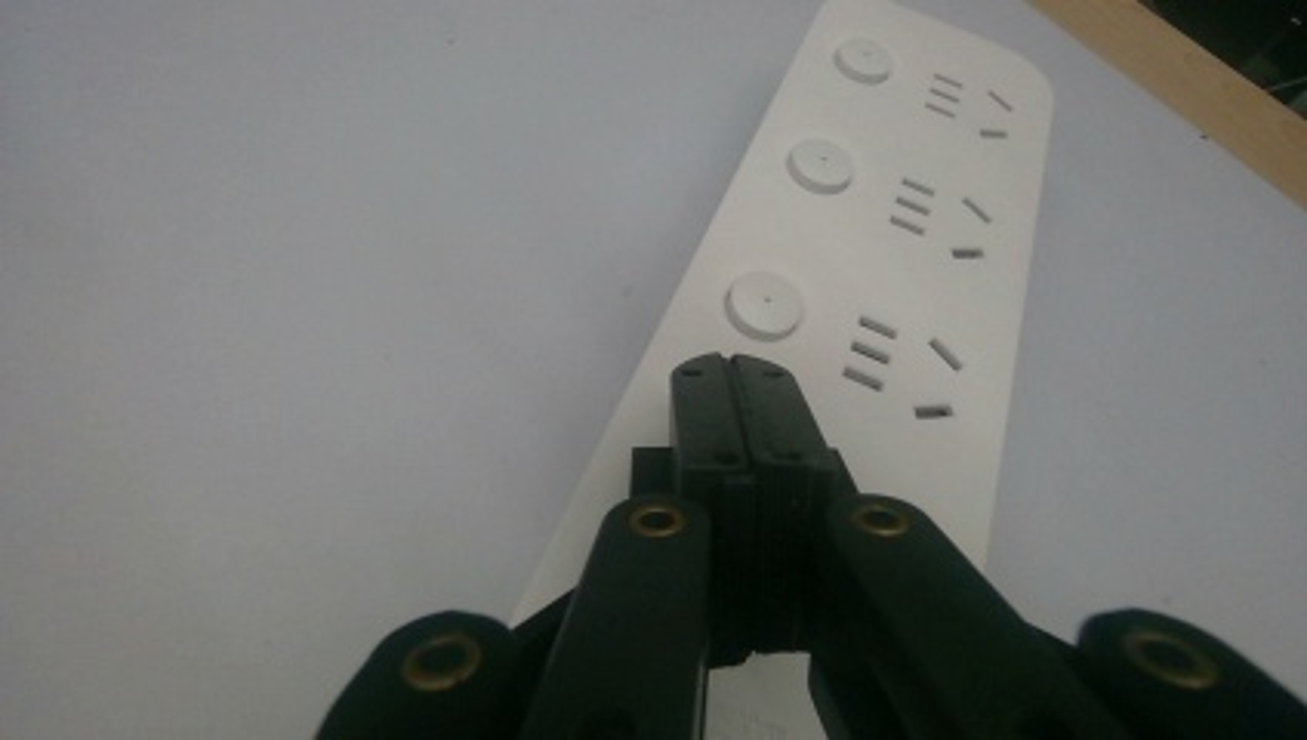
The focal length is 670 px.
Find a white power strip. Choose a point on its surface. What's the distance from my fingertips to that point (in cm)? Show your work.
Where the fingertips would meet: at (705, 408), depth ≈ 11.2 cm
White power strip: at (876, 279), depth ≈ 14.3 cm
Ahead = object depth - fingertip depth = 14.3 - 11.2 = 3.1 cm
Right of the fingertips ≈ 3.9 cm
Down from the fingertips ≈ -2.6 cm
Total distance = √(ahead² + right² + down²) = √(3.1² + 3.9² + (-2.6)²) = 5.6 cm
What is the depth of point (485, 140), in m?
0.186
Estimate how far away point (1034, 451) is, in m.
0.166
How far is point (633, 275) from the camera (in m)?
0.171
